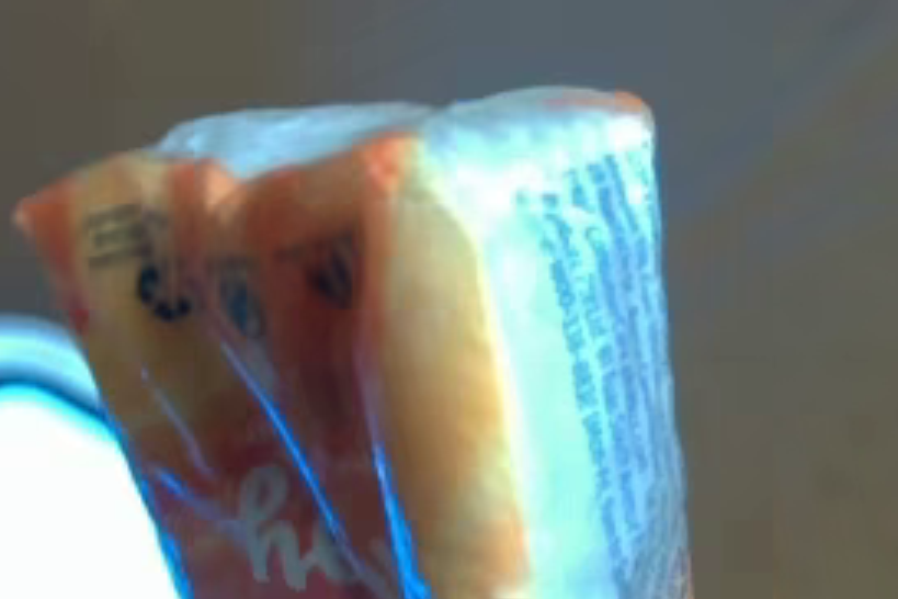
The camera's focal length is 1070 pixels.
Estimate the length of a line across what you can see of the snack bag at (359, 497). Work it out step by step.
Physical size: about 4.5 cm
Opposite edges: (156, 515), (680, 470)
Size in pixels = sqrt((680 - 156)^2 + (515 - 470)^2) = 526 px
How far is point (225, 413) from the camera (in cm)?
8.5
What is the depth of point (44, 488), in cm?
17.0
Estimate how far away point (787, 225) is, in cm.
22.0
